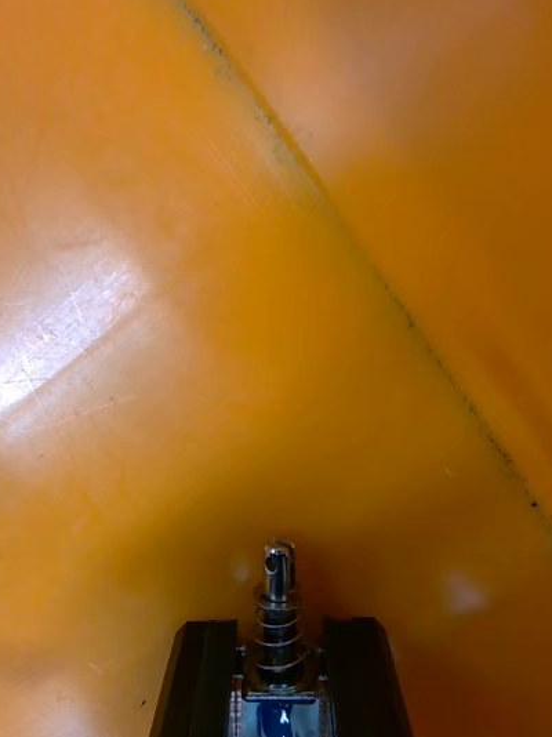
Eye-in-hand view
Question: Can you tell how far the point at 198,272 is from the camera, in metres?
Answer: 0.088

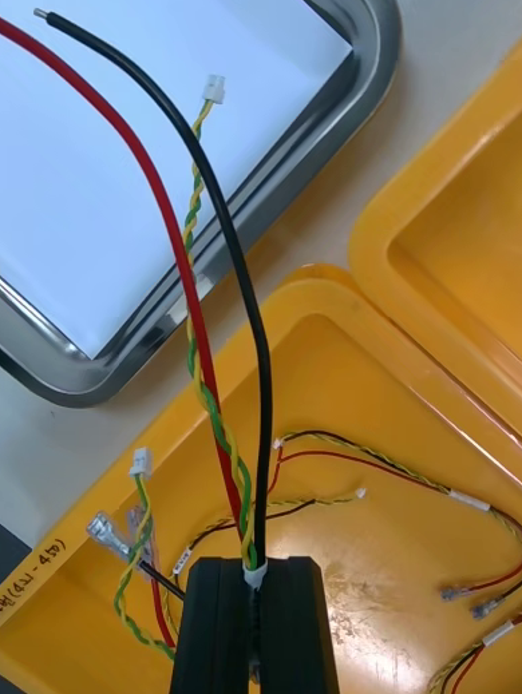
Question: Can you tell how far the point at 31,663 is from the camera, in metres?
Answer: 0.323

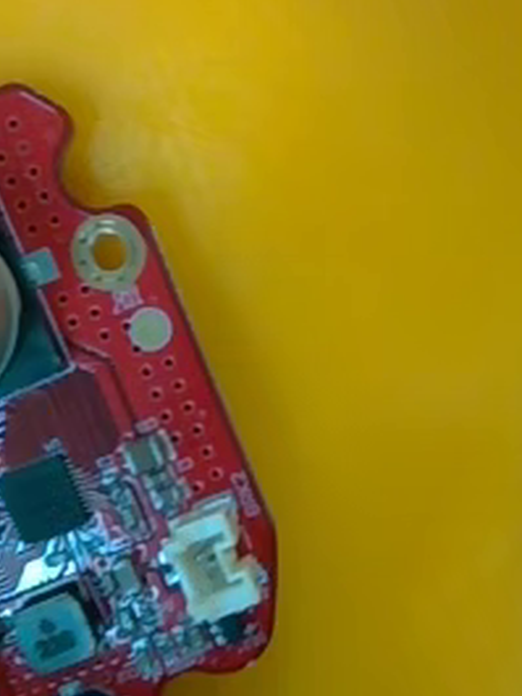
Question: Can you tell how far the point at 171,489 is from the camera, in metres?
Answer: 0.086

